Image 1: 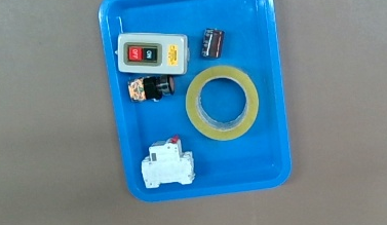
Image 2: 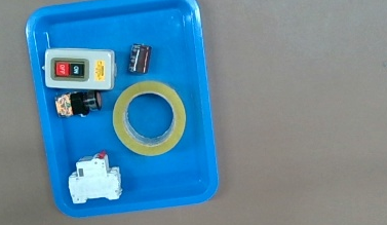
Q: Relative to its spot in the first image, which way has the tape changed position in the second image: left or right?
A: left
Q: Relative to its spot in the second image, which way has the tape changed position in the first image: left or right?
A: right
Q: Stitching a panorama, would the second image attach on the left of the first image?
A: no
